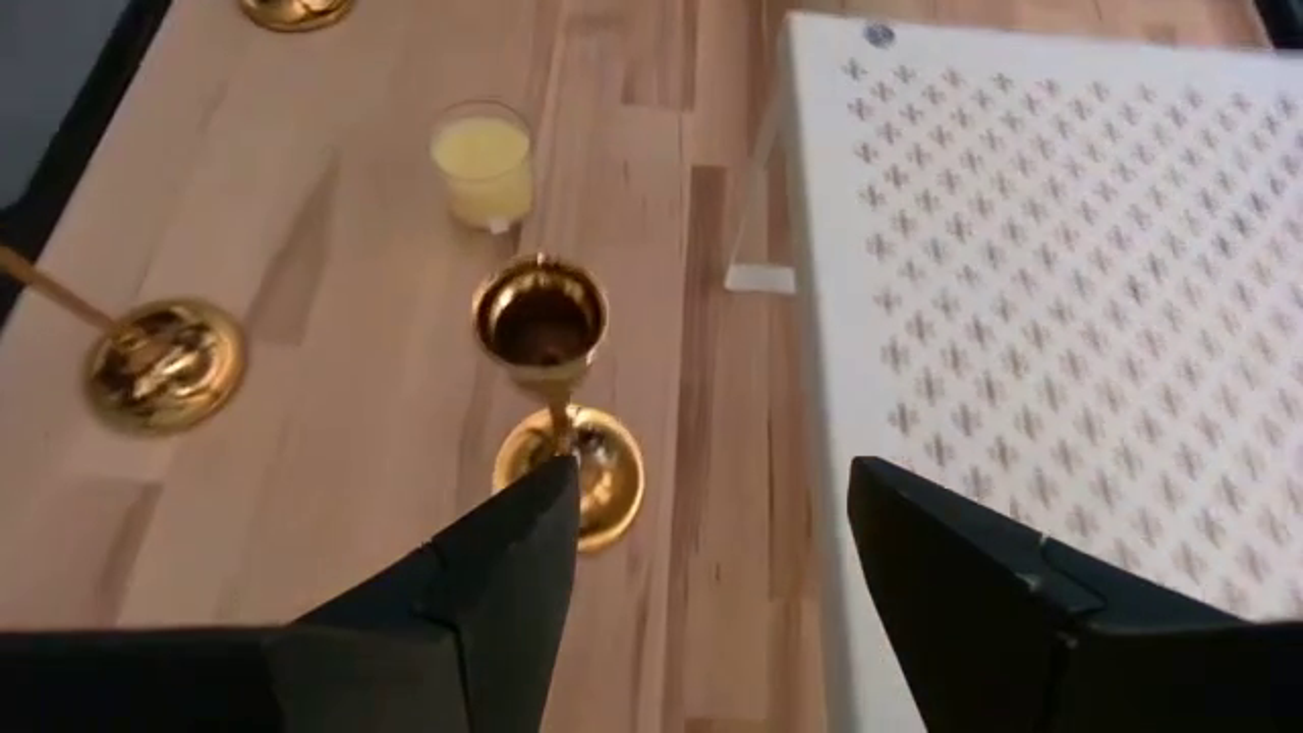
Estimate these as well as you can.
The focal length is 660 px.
How wide is the yellow candle jar, for grasping purposes? approx. 4.5 centimeters
Looking at this picture, how long is the yellow candle jar? approx. 6.3 centimeters
Camera distance of the yellow candle jar? approx. 32.7 centimeters
